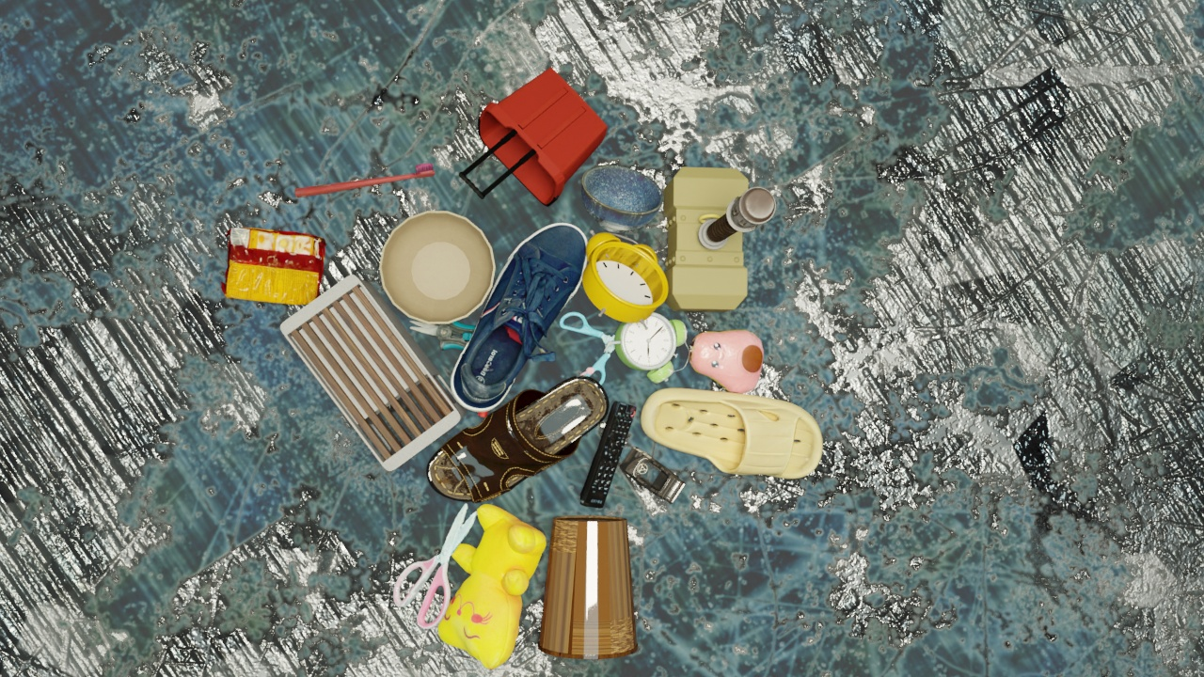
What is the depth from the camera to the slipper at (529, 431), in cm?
116.1
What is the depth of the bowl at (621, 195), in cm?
118.0
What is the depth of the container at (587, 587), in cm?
114.8
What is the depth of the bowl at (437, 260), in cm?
117.1
